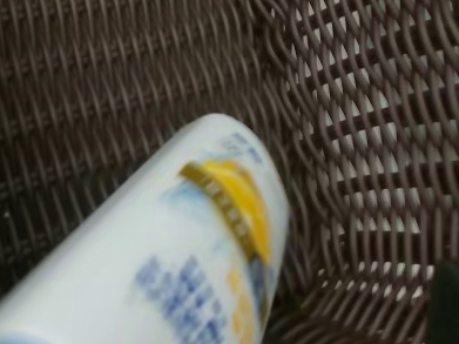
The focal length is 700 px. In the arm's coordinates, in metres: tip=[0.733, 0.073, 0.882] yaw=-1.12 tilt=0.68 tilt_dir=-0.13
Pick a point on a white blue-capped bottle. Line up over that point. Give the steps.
White blue-capped bottle: pixel (167, 256)
Going straight down, the gripper lands at: (95, 285)
Error right in the picture: about 0.023 m
Error up in the picture: about 0.006 m
Picture right, in the arm's axes = (cos(yaw), sin(yaw)) = (cos(-1.12), sin(-1.12)) = (0.436, -0.900)
Picture up, in the arm's axes = (-sin(yaw), cos(yaw)) = (0.900, 0.436)
Move = error right * picture right + error up * picture up = 0.023 * (0.436, -0.900) + 0.006 * (0.900, 0.436) = (0.015, -0.018) m
Goal = tip + move = (0.733, 0.073) + (0.015, -0.018) = (0.748, 0.055) m
Length of the move = sqrt(0.015^2 + (-0.018)^2) = 0.023 m
Lined up before the move (within 0.02 m)? 0.023 >= 0.02, so no
